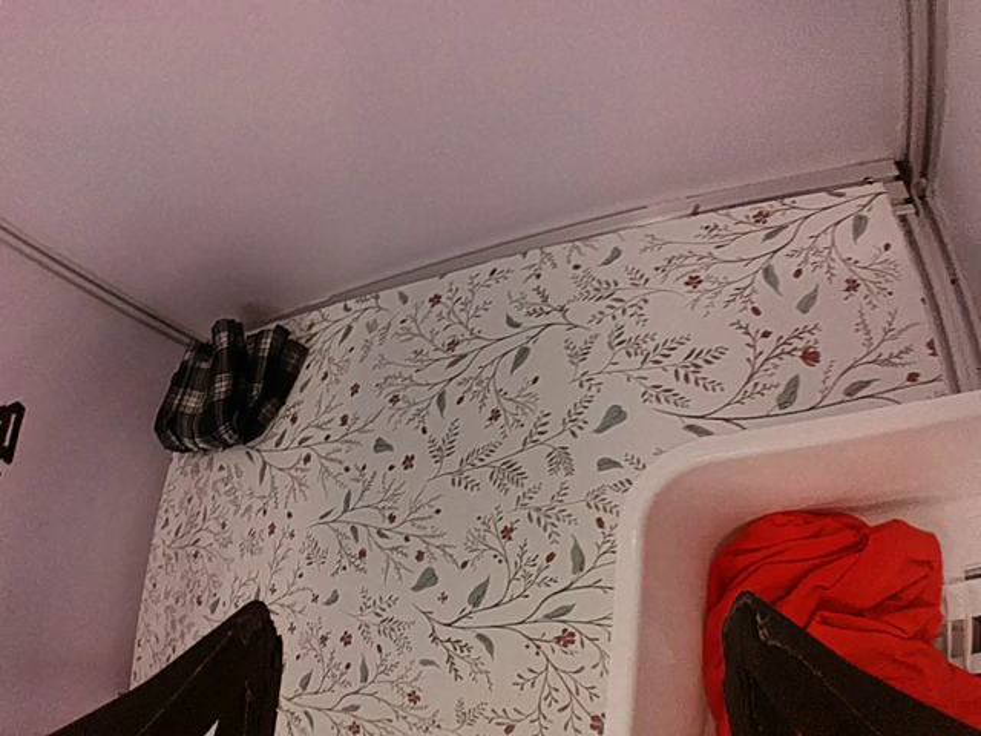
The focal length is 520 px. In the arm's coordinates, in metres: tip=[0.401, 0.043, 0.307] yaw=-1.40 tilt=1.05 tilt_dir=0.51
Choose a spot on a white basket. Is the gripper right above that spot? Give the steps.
White basket: at (659, 614)
Spot straight below the gripper: (686, 619)
Error right in the picture ≈ -0.006 m
Error up in the picture ≈ 0.004 m
Picture right, in the arm's axes = (cos(yaw), sin(yaw)) = (cos(-1.40), sin(-1.40)) = (0.170, -0.985)
Picture up, in the arm's axes = (-sin(yaw), cos(yaw)) = (0.985, 0.170)
Move = error right * picture right + error up * picture up = -0.006 * (0.170, -0.985) + 0.004 * (0.985, 0.170) = (0.003, 0.007) m
New position = tip + move = (0.401, 0.043) + (0.003, 0.007) = (0.404, 0.050) m
Distance to move = sqrt(0.003^2 + 0.007^2) = 0.008 m
Lined up (within 0.02 m)? 0.008 < 0.02, so yes
